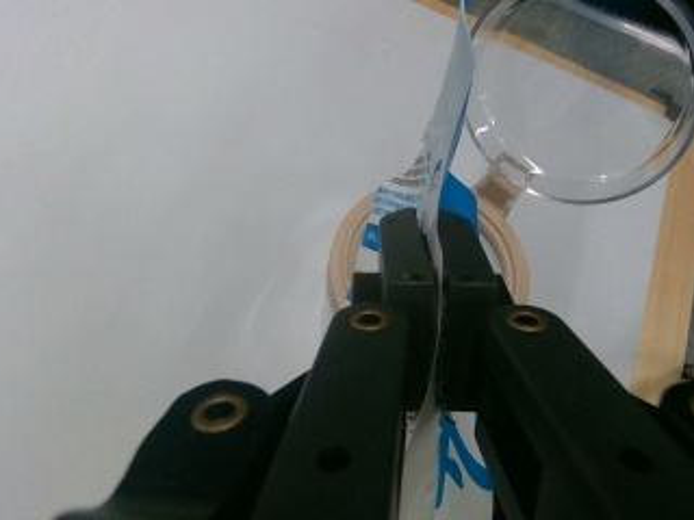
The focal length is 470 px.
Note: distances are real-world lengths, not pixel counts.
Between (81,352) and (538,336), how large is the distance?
24.4cm

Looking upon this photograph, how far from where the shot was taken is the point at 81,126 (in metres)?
0.299

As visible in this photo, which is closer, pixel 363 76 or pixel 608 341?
pixel 608 341

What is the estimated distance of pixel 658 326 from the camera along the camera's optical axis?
11.46 inches

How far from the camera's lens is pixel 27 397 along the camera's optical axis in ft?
0.787

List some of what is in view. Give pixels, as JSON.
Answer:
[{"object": "clear glass cup", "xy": [582, 102]}, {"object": "wooden ring", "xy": [350, 245]}]

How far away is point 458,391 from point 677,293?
0.300 metres

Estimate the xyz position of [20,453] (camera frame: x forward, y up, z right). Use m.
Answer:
(0.231, -0.090, -0.150)

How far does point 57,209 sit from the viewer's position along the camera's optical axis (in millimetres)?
277

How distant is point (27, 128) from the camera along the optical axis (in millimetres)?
295

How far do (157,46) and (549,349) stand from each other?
1.118ft

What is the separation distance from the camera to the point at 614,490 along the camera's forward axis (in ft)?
0.147

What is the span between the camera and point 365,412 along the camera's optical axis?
0.058 m

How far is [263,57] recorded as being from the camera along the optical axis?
1.087ft

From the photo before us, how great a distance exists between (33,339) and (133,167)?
108 millimetres

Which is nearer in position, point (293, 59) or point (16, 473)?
point (16, 473)

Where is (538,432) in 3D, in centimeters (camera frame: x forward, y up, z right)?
(5.8, -2.2, 2.5)

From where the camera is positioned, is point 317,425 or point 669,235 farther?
point 669,235
